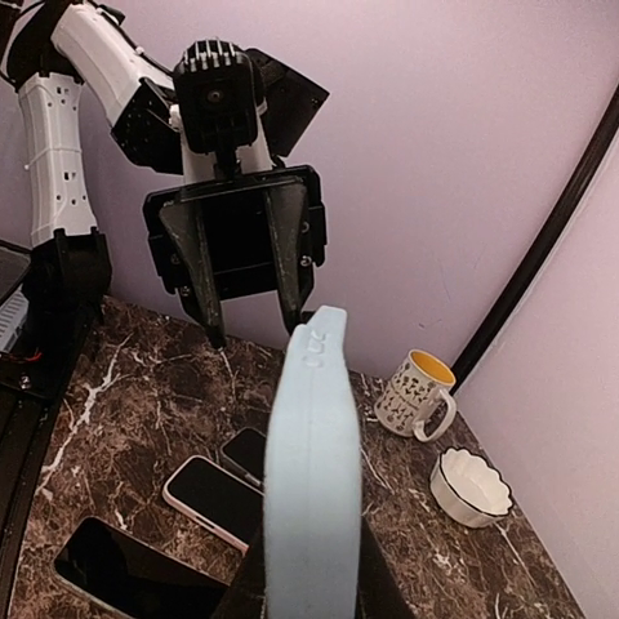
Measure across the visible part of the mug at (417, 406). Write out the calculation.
Real span ≈ 13.3 cm
Edge pixels: (399, 434), (445, 365)
Apparent span = sqrt((445 - 399)^2 + (434 - 365)^2) = 83 px
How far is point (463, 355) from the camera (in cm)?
92.1
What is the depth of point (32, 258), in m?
0.398
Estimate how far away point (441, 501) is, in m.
0.559
